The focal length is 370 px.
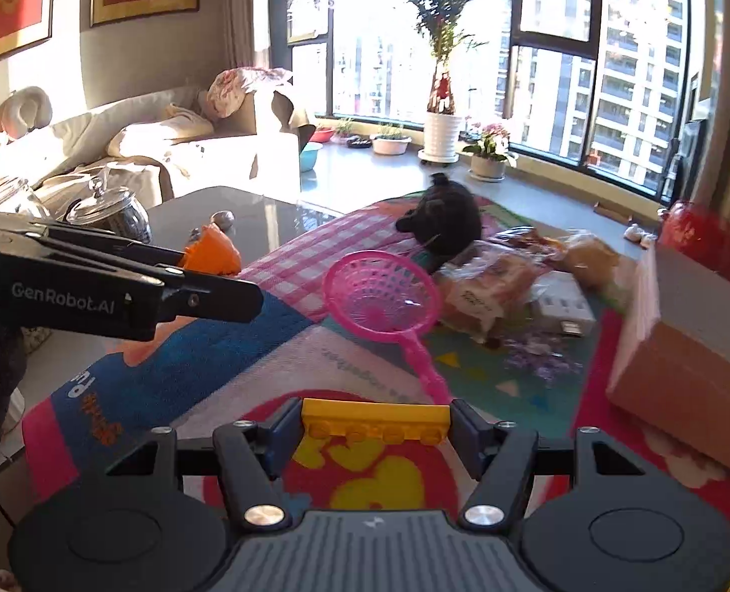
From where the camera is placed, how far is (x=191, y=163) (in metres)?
1.31

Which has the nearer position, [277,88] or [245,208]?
[245,208]

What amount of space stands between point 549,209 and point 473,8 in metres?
1.78

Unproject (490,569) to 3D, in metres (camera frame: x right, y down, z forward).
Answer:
(0.018, 0.038, 0.040)

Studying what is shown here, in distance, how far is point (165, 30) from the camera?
1.52 m

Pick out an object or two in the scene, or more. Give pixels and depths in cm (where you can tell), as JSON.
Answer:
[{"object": "white adapter", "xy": [562, 306], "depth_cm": 27.7}, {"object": "mat", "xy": [360, 460], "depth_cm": 18.6}, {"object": "orange mould", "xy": [215, 247]}, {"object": "pink net scoop", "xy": [381, 298]}, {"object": "black plush toy", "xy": [442, 218], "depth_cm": 33.3}, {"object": "yellow toy brick", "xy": [376, 419], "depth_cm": 12.0}]

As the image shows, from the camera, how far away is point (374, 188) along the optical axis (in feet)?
7.41

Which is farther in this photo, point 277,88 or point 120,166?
point 277,88

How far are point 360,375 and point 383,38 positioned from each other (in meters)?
3.62

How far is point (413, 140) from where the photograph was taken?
308.9 cm

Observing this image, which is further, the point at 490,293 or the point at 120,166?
the point at 120,166

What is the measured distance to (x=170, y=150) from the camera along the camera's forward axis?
127.3 cm

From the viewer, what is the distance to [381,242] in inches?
15.55

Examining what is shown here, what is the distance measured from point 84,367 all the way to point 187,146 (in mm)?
1374

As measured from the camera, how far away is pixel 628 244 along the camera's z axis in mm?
1770

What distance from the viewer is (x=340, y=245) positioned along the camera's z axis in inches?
15.19

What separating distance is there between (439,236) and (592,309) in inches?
6.38

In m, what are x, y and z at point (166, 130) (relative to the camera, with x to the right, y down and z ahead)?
(-0.857, -0.728, 1.339)
